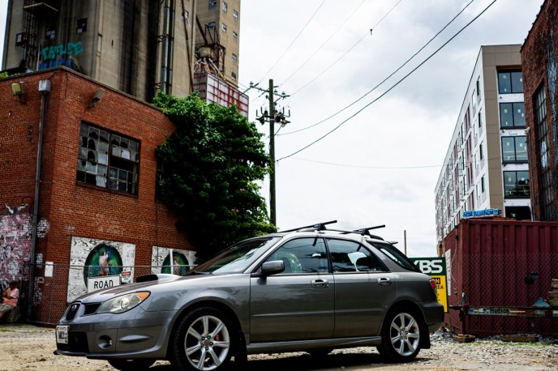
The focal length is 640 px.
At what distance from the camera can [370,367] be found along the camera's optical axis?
774 cm

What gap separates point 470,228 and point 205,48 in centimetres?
4916

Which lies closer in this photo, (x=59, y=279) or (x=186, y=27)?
(x=59, y=279)

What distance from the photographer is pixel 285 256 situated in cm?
776

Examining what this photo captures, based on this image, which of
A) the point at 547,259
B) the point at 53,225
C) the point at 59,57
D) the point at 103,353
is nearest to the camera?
the point at 103,353

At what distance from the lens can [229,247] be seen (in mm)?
8507

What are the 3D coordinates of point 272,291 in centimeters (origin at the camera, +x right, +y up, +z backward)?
(-7, -120, -731)

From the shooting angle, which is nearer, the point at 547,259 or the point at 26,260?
the point at 547,259

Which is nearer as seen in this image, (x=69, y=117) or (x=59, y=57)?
(x=69, y=117)

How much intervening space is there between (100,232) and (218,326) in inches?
545

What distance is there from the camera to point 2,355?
10223 millimetres

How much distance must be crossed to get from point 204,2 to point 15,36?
26.1 metres

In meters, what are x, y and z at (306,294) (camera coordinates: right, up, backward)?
(0.32, -1.28, -7.56)

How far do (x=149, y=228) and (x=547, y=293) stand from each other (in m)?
13.1

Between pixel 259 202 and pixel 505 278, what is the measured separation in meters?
12.9

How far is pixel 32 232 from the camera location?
59.9ft

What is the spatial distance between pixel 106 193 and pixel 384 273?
540 inches

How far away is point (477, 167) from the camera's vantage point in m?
52.3

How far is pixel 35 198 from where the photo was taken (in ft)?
60.3

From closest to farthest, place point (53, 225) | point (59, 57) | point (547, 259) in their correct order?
1. point (547, 259)
2. point (53, 225)
3. point (59, 57)

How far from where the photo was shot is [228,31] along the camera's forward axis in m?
70.0

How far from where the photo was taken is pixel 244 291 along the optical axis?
23.4ft

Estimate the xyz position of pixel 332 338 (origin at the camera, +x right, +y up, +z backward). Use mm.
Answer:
(647, -1822, -7697)
